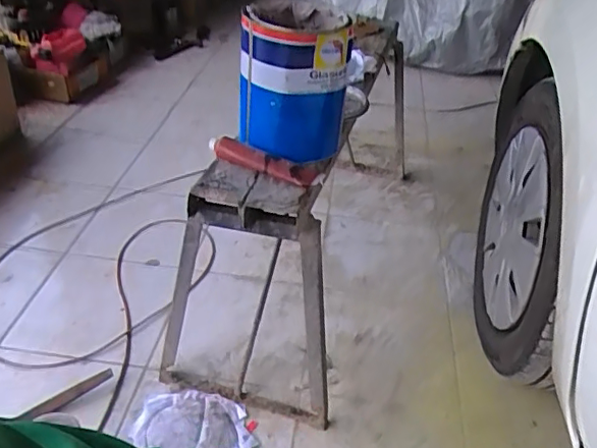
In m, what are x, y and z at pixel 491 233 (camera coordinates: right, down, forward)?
(0.427, 0.021, 1.283)

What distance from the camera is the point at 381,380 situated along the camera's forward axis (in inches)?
46.31

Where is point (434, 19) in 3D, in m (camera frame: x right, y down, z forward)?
(0.599, -0.900, 2.557)

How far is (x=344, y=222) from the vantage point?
1.640 m

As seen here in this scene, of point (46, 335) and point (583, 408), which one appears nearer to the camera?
point (583, 408)

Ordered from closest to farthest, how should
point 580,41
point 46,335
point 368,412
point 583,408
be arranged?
1. point 583,408
2. point 580,41
3. point 368,412
4. point 46,335

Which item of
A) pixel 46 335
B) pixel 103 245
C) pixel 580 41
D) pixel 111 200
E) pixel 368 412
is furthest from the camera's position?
pixel 111 200

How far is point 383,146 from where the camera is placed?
209.3 centimetres

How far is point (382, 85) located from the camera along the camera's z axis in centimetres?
228.6

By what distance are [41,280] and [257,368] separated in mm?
612

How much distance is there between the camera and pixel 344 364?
1.208m

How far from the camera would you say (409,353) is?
123.2 cm

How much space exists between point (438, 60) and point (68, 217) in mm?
1820

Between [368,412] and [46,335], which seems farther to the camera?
[46,335]

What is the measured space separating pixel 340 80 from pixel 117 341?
28.81 inches

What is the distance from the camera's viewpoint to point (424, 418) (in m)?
1.079

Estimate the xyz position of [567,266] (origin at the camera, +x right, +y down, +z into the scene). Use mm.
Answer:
(358, 56, 771)

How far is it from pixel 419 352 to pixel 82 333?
724 millimetres

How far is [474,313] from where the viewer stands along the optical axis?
51.42 inches

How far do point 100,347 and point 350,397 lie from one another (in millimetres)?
524

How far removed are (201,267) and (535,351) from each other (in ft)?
2.743

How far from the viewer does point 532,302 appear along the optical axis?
966 millimetres

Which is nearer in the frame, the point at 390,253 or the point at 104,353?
the point at 104,353
